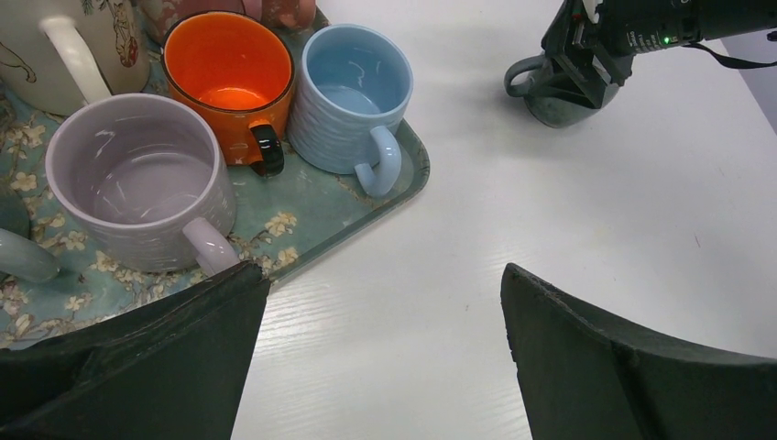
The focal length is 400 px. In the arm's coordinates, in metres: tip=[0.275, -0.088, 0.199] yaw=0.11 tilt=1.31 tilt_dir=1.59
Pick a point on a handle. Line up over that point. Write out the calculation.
Handle: at (378, 179)
Where the gripper would land: (318, 334)
Gap right in the picture: about 0.033 m
Gap up in the picture: about 0.115 m
Picture right, in the arm's axes = (cos(yaw), sin(yaw)) = (cos(0.11), sin(0.11)) = (0.994, 0.110)
Picture up, in the arm's axes = (-sin(yaw), cos(yaw)) = (-0.110, 0.994)
Move = gap right * picture right + gap up * picture up = 0.033 * (0.994, 0.110) + 0.115 * (-0.110, 0.994) = (0.020, 0.118) m
Goal = tip + move = (0.275, -0.088) + (0.020, 0.118) = (0.295, 0.030) m
Length of the move = sqrt(0.020^2 + 0.118^2) = 0.120 m
Lined up already (within 0.02 m)? 0.120 >= 0.02, so no
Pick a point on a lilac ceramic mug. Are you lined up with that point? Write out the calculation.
Lilac ceramic mug: at (136, 169)
Where the gripper would land: (318, 334)
Gap right in the picture: about -0.152 m
Gap up in the picture: about 0.115 m
Picture right, in the arm's axes = (cos(yaw), sin(yaw)) = (cos(0.11), sin(0.11)) = (0.994, 0.110)
Picture up, in the arm's axes = (-sin(yaw), cos(yaw)) = (-0.110, 0.994)
Move = gap right * picture right + gap up * picture up = -0.152 * (0.994, 0.110) + 0.115 * (-0.110, 0.994) = (-0.164, 0.098) m
Goal = tip + move = (0.275, -0.088) + (-0.164, 0.098) = (0.111, 0.010) m
Length of the move = sqrt((-0.164)^2 + 0.098^2) = 0.191 m
Lined up (within 0.02 m)? 0.191 >= 0.02, so no
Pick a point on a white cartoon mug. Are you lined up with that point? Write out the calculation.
White cartoon mug: at (73, 57)
Where the gripper would land: (318, 334)
Gap right in the picture: about -0.169 m
Gap up in the picture: about 0.138 m
Picture right, in the arm's axes = (cos(yaw), sin(yaw)) = (cos(0.11), sin(0.11)) = (0.994, 0.110)
Picture up, in the arm's axes = (-sin(yaw), cos(yaw)) = (-0.110, 0.994)
Move = gap right * picture right + gap up * picture up = -0.169 * (0.994, 0.110) + 0.138 * (-0.110, 0.994) = (-0.183, 0.119) m
Goal = tip + move = (0.275, -0.088) + (-0.183, 0.119) = (0.092, 0.031) m
Length of the move = sqrt((-0.183)^2 + 0.119^2) = 0.218 m
Lined up (within 0.02 m)? 0.218 >= 0.02, so no
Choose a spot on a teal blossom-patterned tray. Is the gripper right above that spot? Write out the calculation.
Teal blossom-patterned tray: at (306, 208)
Where the gripper would land: (318, 334)
Gap right in the picture: about -0.019 m
Gap up in the picture: about 0.105 m
Picture right, in the arm's axes = (cos(yaw), sin(yaw)) = (cos(0.11), sin(0.11)) = (0.994, 0.110)
Picture up, in the arm's axes = (-sin(yaw), cos(yaw)) = (-0.110, 0.994)
Move = gap right * picture right + gap up * picture up = -0.019 * (0.994, 0.110) + 0.105 * (-0.110, 0.994) = (-0.030, 0.102) m
Goal = tip + move = (0.275, -0.088) + (-0.030, 0.102) = (0.245, 0.014) m
Length of the move = sqrt((-0.030)^2 + 0.102^2) = 0.106 m
Lined up (within 0.02 m)? 0.106 >= 0.02, so no
